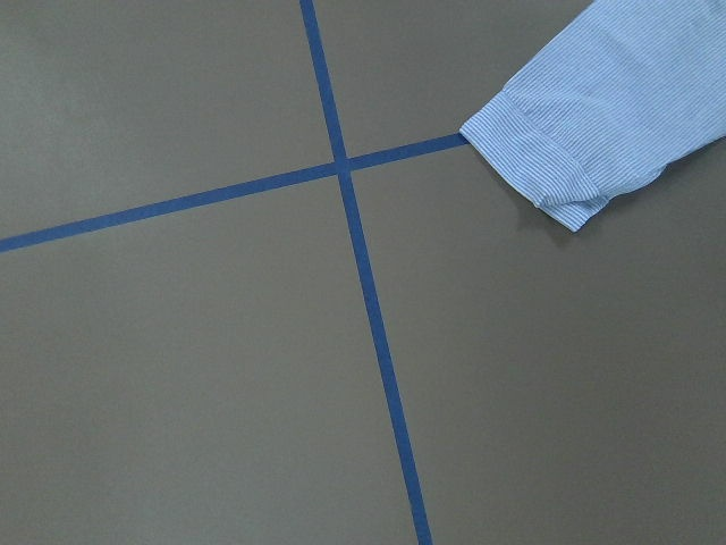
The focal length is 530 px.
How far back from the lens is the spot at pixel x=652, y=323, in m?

0.385 m.

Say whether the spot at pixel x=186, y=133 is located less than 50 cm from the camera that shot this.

Yes.

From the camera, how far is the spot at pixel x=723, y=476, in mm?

374 mm.

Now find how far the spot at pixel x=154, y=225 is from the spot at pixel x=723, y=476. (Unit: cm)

45.7 cm.

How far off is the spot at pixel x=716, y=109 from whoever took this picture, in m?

0.390 m.

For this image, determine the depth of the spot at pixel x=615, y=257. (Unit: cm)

39.0 cm.

